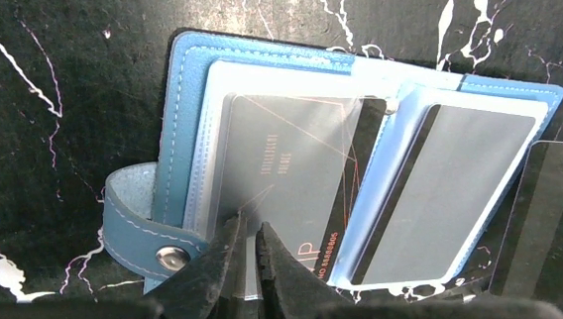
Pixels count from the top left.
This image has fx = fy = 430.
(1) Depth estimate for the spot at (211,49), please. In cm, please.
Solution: 12.1 centimeters
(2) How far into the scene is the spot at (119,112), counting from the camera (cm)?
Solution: 12.2 centimeters
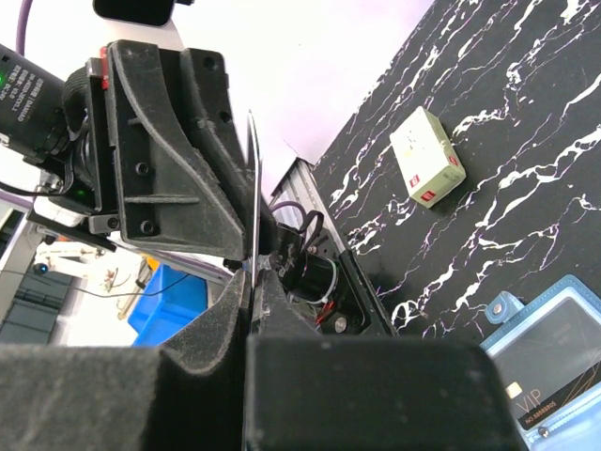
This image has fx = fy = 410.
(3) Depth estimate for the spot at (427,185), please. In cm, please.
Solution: 44.3 centimeters
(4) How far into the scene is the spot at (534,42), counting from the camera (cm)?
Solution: 44.1 centimeters
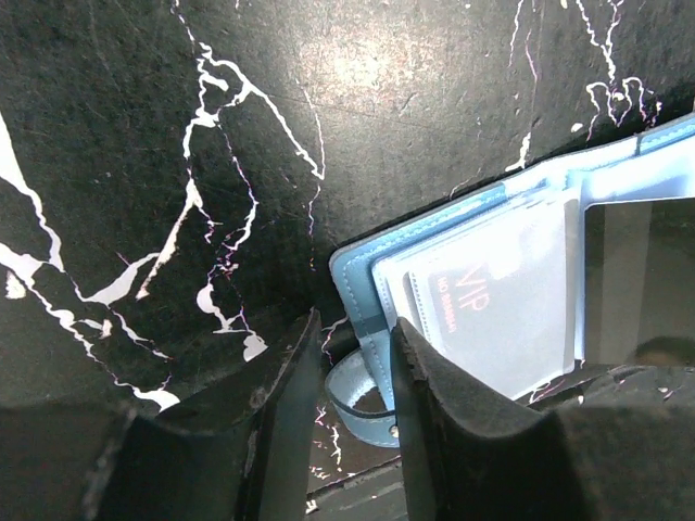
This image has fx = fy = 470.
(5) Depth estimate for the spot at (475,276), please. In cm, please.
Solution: 15.0 centimeters
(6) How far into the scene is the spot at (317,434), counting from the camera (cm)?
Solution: 18.3 centimeters
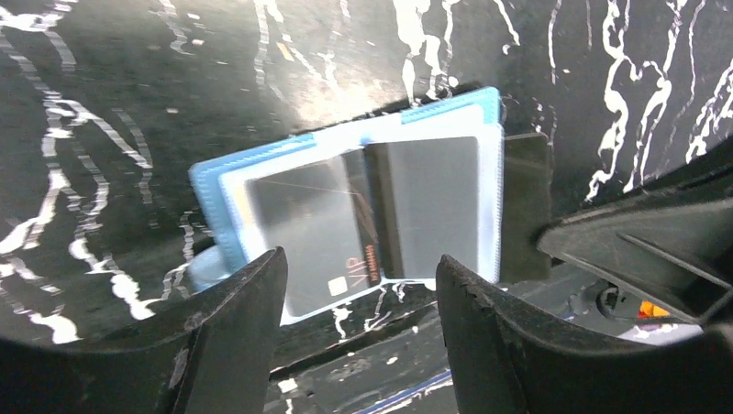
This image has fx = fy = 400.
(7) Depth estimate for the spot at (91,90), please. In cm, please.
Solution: 14.9 centimeters
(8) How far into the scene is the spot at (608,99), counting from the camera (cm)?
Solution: 25.9 centimeters
